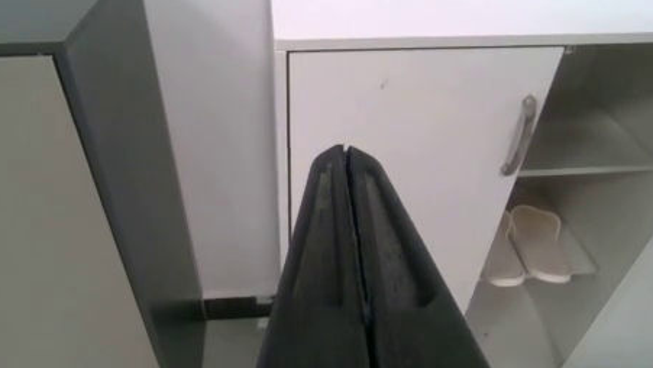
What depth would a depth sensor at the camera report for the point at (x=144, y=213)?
0.532 metres.
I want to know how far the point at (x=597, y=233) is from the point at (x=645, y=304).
0.102 metres.
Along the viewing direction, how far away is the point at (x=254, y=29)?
0.594 metres.
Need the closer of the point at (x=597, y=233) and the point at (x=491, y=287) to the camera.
The point at (x=597, y=233).
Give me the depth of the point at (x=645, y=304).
0.599 metres.
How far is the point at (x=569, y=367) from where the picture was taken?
0.719 metres.
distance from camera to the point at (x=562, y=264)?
0.651 metres.
